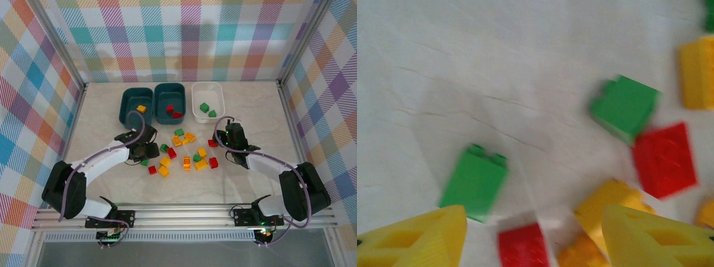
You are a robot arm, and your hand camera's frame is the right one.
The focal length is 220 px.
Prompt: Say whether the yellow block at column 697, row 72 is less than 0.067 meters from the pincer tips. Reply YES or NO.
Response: NO

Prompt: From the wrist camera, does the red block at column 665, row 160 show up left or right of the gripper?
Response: right

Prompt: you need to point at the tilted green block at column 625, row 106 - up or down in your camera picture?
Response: up

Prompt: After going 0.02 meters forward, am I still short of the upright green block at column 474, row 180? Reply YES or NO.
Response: YES

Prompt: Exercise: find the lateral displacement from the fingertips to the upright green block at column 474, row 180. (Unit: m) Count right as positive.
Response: -0.036

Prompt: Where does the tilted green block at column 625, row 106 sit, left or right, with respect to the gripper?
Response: right

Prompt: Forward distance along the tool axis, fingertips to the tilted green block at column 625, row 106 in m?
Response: 0.062

